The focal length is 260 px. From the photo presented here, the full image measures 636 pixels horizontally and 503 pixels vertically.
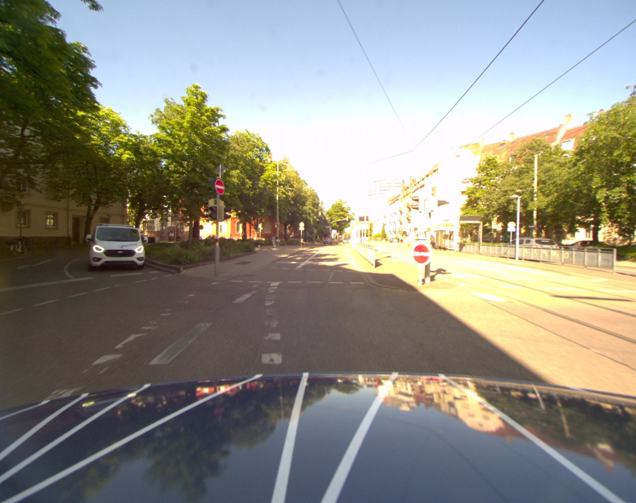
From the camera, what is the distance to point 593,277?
11599mm

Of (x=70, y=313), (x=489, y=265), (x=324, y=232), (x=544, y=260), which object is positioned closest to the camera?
(x=70, y=313)

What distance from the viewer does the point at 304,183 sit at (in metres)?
52.5

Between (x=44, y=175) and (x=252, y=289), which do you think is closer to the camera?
(x=252, y=289)

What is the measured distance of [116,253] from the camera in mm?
10467

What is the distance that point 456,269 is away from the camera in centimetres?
1478

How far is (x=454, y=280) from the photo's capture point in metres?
11.0

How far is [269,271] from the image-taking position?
41.7ft

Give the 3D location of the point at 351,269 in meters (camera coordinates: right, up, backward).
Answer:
(1.70, -0.93, -14.12)

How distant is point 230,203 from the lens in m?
16.5

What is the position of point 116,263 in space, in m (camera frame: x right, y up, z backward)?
(-8.24, -0.49, -10.38)

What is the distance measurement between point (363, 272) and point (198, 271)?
24.9ft

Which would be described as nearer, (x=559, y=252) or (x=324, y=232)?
(x=559, y=252)

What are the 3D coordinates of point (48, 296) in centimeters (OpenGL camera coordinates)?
(-732, -120, -685)

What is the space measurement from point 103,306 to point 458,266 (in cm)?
1681

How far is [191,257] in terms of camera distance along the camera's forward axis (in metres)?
12.3

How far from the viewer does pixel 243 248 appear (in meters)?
19.3

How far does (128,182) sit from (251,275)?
2442 centimetres

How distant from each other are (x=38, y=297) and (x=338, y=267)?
11912 mm

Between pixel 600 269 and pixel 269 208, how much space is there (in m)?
31.2

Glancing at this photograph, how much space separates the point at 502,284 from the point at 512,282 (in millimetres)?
916

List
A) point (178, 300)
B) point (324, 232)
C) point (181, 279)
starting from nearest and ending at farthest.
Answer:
point (178, 300) → point (181, 279) → point (324, 232)

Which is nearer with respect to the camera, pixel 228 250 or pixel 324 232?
pixel 228 250
